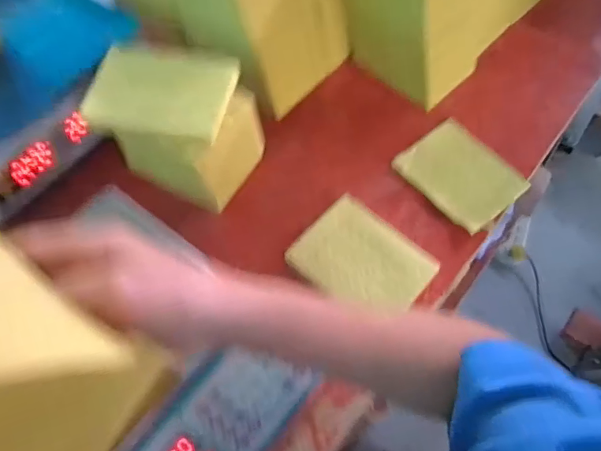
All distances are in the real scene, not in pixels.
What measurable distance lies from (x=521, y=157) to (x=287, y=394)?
49.5 centimetres

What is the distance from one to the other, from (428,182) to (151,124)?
369 mm

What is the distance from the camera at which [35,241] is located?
29.0 centimetres

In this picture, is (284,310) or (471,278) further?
(471,278)

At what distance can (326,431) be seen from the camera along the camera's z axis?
1.606ft

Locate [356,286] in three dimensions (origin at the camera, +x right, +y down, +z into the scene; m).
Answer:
(0.071, 0.077, 0.550)

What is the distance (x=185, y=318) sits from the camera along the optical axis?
0.272m

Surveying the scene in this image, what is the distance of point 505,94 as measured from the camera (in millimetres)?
685

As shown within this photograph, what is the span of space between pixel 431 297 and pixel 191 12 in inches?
19.39

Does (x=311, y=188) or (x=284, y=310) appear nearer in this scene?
(x=284, y=310)

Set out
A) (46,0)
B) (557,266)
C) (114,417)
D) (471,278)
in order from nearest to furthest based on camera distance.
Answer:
(114,417) < (46,0) < (471,278) < (557,266)

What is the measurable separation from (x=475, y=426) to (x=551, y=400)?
5.5cm

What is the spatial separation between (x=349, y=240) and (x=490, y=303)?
1060 millimetres

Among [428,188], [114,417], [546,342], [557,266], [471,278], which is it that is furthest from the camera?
[557,266]

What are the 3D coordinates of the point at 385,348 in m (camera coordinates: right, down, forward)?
(0.063, 0.090, 0.317)

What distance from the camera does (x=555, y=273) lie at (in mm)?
1515

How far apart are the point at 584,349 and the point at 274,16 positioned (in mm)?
1069

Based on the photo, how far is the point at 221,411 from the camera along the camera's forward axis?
0.459m

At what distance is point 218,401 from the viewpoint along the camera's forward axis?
0.460 m

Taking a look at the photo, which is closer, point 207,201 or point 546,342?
point 207,201

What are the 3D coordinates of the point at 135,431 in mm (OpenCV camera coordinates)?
(-150, 192, 431)

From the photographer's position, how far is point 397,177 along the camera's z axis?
0.629 metres

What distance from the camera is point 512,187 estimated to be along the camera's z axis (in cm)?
59.9
